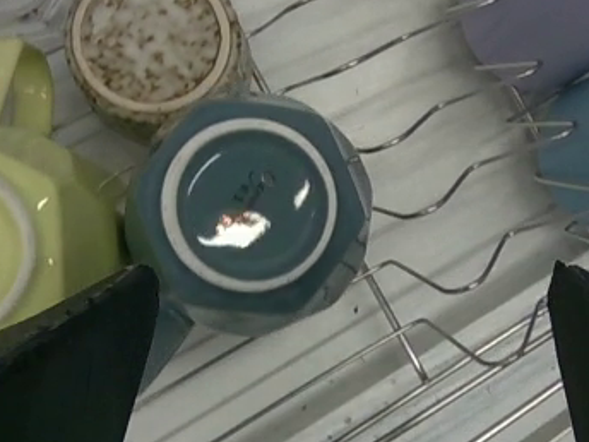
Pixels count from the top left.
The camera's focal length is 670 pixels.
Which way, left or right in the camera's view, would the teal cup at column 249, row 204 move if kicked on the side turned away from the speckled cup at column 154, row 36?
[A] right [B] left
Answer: B
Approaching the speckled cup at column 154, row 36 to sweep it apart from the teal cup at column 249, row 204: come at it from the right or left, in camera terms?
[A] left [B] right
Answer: B
